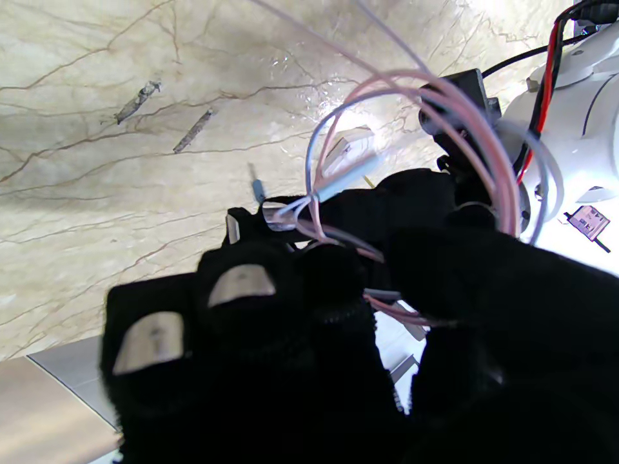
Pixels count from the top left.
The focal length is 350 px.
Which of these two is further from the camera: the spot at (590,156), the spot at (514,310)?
The spot at (590,156)
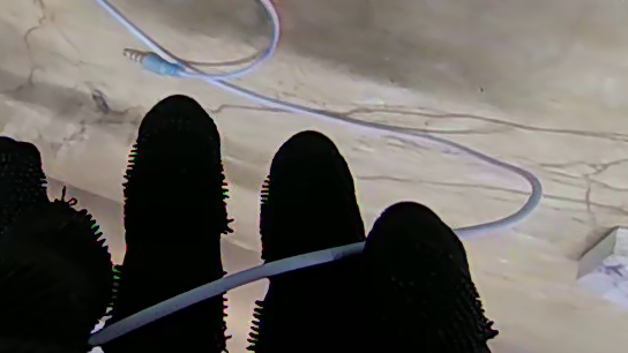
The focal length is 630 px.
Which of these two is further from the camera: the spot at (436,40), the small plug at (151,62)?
The small plug at (151,62)
